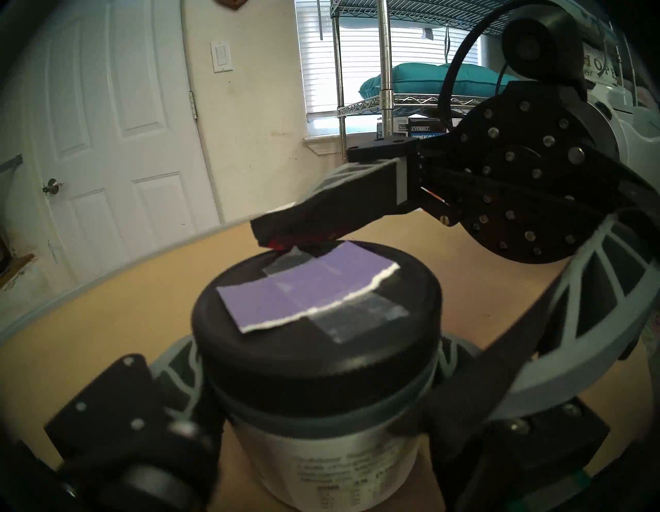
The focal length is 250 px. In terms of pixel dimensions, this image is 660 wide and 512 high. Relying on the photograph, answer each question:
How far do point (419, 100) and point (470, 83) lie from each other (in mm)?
204

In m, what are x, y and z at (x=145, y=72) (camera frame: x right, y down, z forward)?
(-0.699, -0.696, 0.776)

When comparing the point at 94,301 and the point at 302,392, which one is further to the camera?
the point at 94,301

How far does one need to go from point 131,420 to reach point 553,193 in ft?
0.523

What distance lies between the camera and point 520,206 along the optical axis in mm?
101

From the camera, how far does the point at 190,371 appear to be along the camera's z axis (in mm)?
71

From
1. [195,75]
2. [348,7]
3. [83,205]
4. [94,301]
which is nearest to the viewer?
[94,301]

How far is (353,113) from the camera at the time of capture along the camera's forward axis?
0.776 metres

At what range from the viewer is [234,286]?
3.03 inches

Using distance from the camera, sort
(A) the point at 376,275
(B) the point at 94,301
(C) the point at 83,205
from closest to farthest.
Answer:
1. (A) the point at 376,275
2. (B) the point at 94,301
3. (C) the point at 83,205

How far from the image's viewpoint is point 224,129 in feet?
2.997

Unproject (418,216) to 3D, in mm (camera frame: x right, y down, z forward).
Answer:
(135, -58, 371)

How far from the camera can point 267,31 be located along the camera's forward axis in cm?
78.6

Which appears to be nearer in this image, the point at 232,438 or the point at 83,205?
the point at 232,438

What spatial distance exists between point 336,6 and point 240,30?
353 mm

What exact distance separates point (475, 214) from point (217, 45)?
1.090 metres

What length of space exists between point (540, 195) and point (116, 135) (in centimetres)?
128.8

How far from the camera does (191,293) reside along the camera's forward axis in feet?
0.720

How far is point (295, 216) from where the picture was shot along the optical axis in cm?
9.9

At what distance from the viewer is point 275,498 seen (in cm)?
8.2

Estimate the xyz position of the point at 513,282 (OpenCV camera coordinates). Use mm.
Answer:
(160, 24, 203)

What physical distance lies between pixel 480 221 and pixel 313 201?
3.38 inches

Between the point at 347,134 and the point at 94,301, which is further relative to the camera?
the point at 347,134
